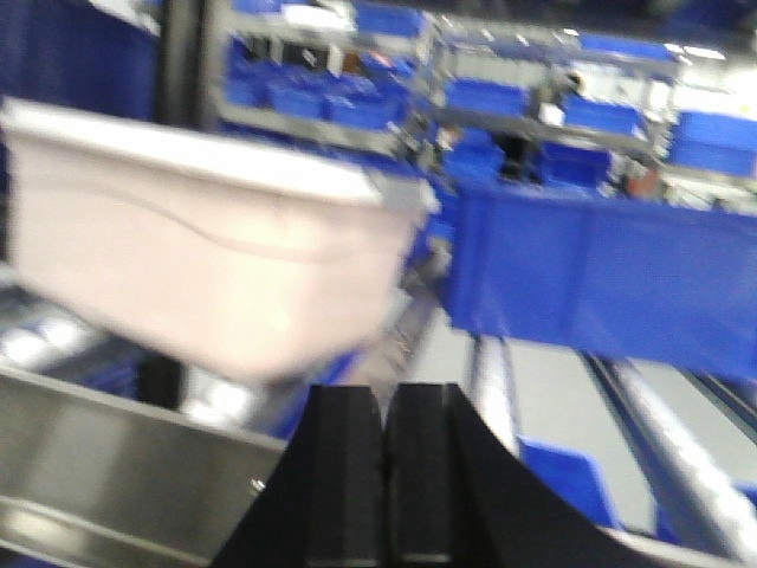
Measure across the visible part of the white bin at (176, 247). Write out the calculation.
Actual span ≈ 30.8 cm
Edges: (9, 214), (394, 291)
Span in pixels = √((394 - 9)² + (291 - 214)²) = 393 px
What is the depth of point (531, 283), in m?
0.631
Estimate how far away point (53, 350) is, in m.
0.408
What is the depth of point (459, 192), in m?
0.627
